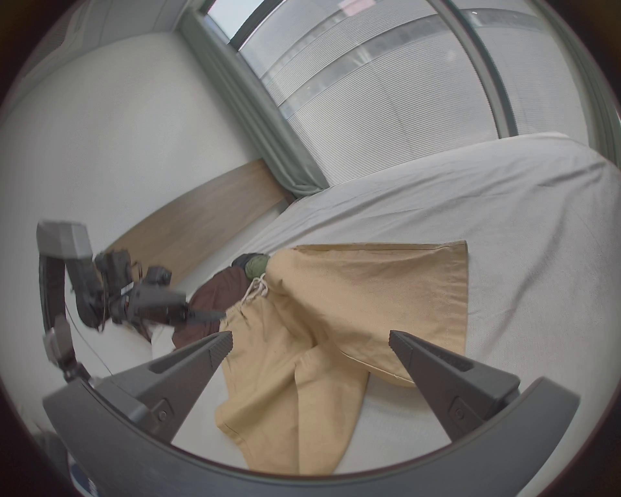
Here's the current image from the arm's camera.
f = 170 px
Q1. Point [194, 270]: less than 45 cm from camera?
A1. no

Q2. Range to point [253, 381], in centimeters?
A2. That's 21.9 cm.

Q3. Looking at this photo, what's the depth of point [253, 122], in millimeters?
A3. I'd say 1067 mm.

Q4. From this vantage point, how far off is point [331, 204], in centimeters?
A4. That's 80.6 cm.

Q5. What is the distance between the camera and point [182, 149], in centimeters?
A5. 86.4 cm or so.

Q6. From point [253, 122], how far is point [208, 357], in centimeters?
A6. 147.9 cm

